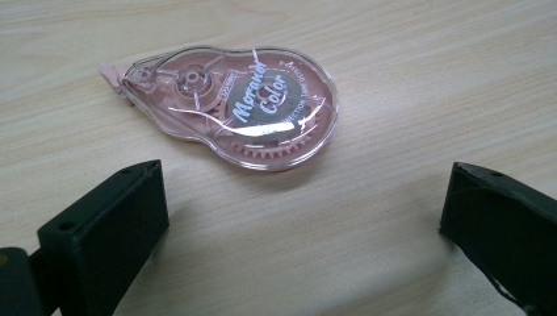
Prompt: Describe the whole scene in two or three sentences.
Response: A teardrop-shaped correction tape dispenser with a clear pinkish casing and a dark label rests on a pale wood-grain surface. Two black gripper fingers reach in from the lower left and right edges of the view. The rest of the surface is bare.

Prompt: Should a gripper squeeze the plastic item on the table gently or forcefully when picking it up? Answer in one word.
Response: Gently

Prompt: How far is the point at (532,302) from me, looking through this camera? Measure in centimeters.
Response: 6.1

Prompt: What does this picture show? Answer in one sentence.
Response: A pink, see-through correction tape dispenser lies on a light wooden surface between the black fingers of a gripper.

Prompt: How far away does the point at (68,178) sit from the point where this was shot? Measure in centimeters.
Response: 10.5

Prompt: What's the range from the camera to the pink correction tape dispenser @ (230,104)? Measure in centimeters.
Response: 10.2

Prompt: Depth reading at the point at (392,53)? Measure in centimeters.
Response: 13.1

